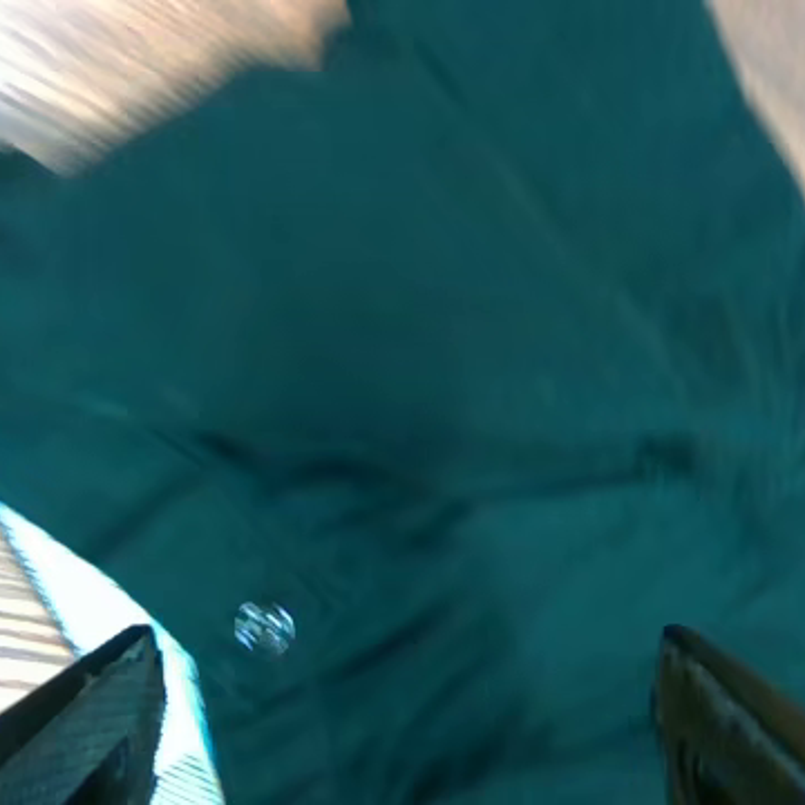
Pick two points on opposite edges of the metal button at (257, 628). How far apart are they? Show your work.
Actual size ~ 1.8 cm
Opposite edges: (235, 627), (293, 632)
Size in pixels = sqrt((293 - 235)**2 + (632 - 627)**2) = 58 px
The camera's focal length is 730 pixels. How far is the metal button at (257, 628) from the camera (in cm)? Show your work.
Depth = focal length * actual size / size in pixels = 730 * 1.8 / 58 = 22.7 cm
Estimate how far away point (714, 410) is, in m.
0.32
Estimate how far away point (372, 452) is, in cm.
23.8
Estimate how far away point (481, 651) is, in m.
0.27
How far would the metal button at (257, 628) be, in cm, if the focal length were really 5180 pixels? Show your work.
Depth = focal length * actual size / size in pixels = 5180 * 1.8 / 58 = 160.8 cm
